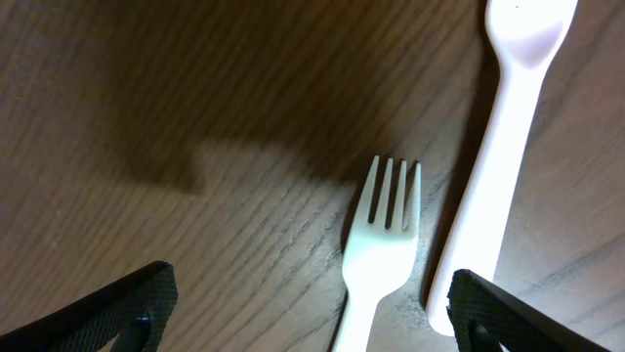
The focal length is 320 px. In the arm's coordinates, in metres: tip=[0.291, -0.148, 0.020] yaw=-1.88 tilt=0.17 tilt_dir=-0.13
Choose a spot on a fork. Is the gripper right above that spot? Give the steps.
Fork: at (381, 249)
Going straight down, the gripper lands at: (312, 240)
Offset right in the picture: about 0.026 m
Offset up in the picture: about 0.002 m
Picture right, in the arm's axes = (cos(yaw), sin(yaw)) = (cos(-1.88), sin(-1.88)) = (-0.304, -0.953)
Picture up, in the arm's axes = (-sin(yaw), cos(yaw)) = (0.953, -0.304)
Move = offset right * picture right + offset up * picture up = 0.026 * (-0.304, -0.953) + 0.002 * (0.953, -0.304) = (-0.006, -0.025) m
New position = tip + move = (0.291, -0.148) + (-0.006, -0.025) = (0.285, -0.173) m
Length of the move = sqrt((-0.006)^2 + (-0.025)^2) = 0.026 m
Lined up (within 0.02 m)? 0.026 >= 0.02, so no
